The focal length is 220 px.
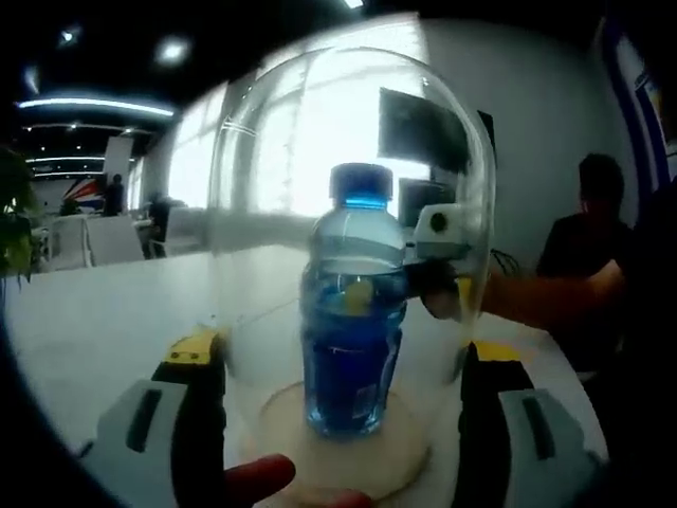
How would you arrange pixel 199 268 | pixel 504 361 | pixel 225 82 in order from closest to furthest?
pixel 504 361 → pixel 199 268 → pixel 225 82

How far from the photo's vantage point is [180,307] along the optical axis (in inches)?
14.44

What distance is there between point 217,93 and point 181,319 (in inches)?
128.82

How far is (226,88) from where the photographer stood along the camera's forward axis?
2100mm

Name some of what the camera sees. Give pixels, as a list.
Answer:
- white tabletop (95,318)
- clear glass dome cover (254,212)

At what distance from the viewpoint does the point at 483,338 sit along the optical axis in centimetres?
33.0

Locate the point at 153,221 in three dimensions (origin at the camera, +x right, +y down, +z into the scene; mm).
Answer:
(-2039, -269, 1735)

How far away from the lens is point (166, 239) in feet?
5.783

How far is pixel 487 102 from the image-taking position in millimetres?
939

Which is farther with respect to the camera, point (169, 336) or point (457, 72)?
point (457, 72)

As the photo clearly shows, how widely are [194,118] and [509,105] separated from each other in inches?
151.39

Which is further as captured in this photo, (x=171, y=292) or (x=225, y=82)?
(x=225, y=82)

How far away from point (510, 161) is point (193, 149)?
3.551 m

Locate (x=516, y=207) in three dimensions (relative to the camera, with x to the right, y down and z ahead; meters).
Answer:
(0.946, -0.214, 0.953)

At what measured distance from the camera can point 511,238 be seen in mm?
990

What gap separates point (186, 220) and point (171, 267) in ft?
5.820

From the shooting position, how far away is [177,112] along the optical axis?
248.5 centimetres

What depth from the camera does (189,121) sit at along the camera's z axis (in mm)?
2507
